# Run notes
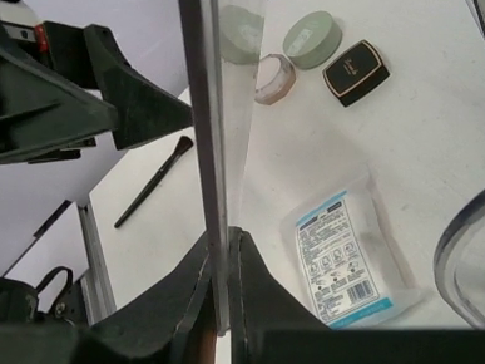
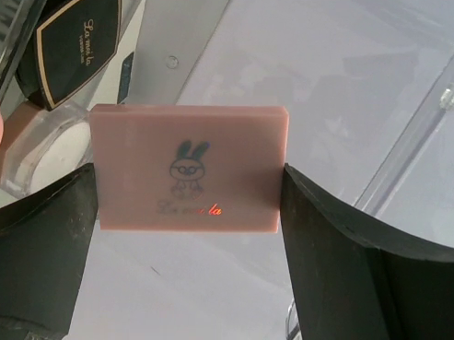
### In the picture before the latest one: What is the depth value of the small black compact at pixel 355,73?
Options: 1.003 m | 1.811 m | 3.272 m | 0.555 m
0.555 m

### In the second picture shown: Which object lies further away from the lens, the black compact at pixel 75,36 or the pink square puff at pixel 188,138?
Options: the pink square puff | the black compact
the black compact

